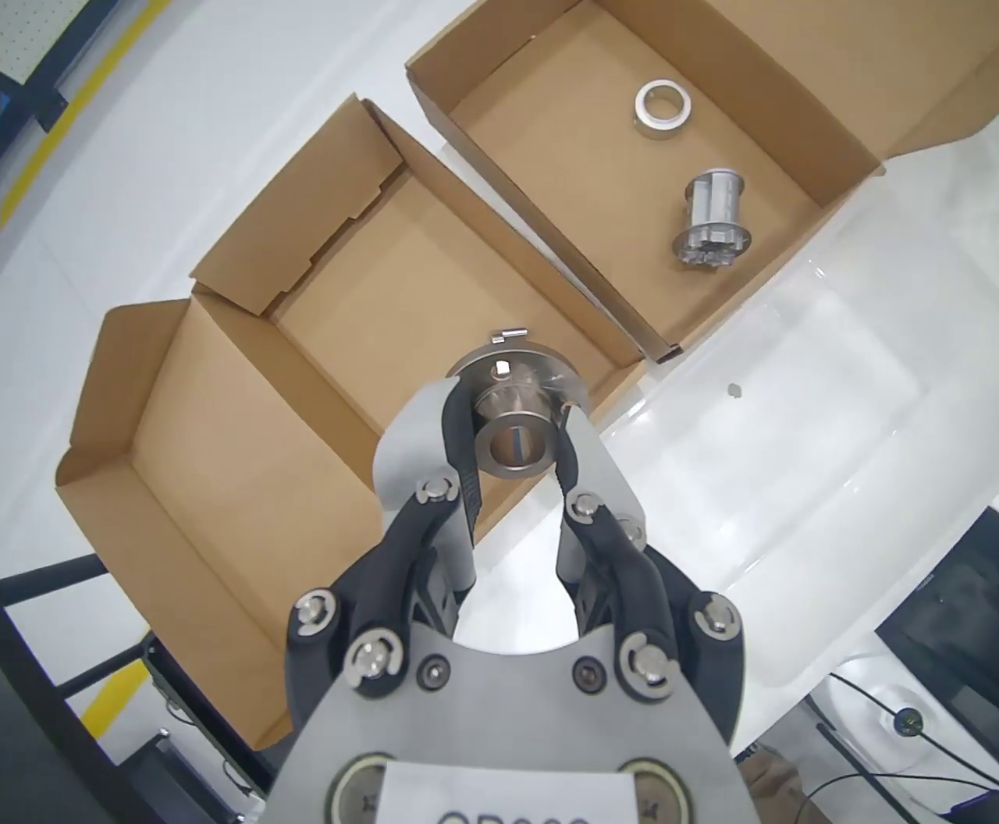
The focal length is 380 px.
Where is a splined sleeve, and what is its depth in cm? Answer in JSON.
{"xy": [713, 223], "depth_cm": 27.3}
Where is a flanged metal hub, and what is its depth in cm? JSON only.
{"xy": [538, 366], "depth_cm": 13.7}
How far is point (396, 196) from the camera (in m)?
0.348
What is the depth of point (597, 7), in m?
0.325
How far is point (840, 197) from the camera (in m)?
0.269
